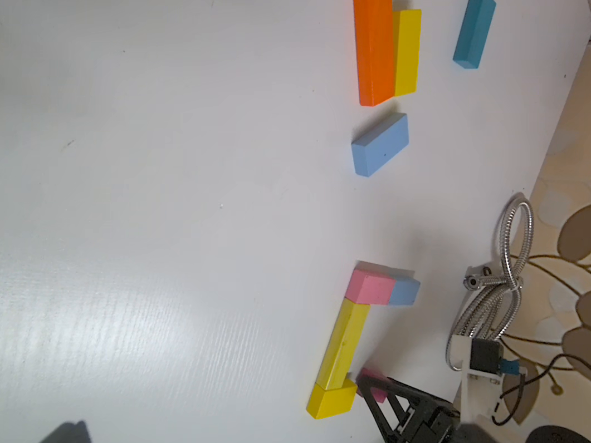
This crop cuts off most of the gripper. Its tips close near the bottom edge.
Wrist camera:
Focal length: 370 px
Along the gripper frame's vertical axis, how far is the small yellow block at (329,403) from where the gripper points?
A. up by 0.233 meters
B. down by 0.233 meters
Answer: B
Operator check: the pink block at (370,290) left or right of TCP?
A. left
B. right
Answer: B
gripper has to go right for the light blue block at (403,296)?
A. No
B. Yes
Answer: B
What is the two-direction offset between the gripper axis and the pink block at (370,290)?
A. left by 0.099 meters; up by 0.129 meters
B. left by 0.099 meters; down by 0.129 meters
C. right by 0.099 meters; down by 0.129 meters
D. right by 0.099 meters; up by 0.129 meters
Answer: C
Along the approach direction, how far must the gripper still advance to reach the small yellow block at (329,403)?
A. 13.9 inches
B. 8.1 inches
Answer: B
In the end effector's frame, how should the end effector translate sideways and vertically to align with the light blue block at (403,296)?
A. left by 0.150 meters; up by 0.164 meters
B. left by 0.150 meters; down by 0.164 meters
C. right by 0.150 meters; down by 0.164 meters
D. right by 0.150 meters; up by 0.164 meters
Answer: C
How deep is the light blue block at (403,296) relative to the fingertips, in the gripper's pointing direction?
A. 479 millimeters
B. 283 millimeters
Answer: B
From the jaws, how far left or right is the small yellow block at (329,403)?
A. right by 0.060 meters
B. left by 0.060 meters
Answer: A
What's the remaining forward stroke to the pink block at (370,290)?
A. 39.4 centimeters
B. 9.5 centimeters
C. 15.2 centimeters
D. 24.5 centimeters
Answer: D
